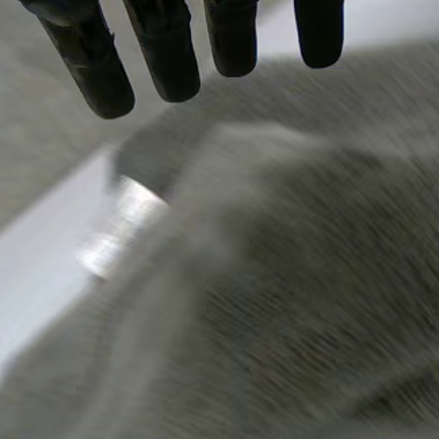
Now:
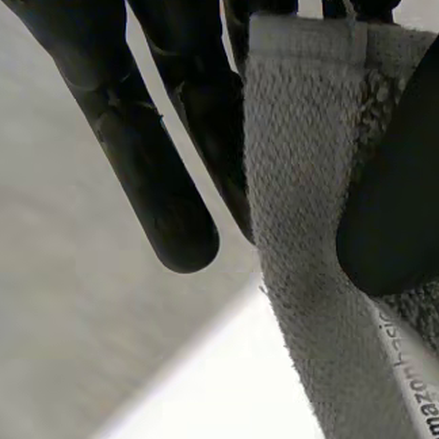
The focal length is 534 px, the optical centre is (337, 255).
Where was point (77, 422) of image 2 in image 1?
out of view
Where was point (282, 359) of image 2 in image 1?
out of view
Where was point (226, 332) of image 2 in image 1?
out of view
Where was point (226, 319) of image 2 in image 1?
out of view
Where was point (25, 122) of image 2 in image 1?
out of view
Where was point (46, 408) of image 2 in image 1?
out of view
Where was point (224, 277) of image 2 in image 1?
out of view
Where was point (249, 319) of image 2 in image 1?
out of view
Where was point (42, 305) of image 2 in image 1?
out of view
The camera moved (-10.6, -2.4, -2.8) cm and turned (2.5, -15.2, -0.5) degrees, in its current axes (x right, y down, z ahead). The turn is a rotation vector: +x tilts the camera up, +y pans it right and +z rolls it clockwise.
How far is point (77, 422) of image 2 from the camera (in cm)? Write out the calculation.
Same point in image 1: out of view, so can't triangulate
Depth ≈ 59.3 cm
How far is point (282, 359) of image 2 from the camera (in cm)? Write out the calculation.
Same point in image 1: out of view, so can't triangulate
Depth ≈ 49.9 cm
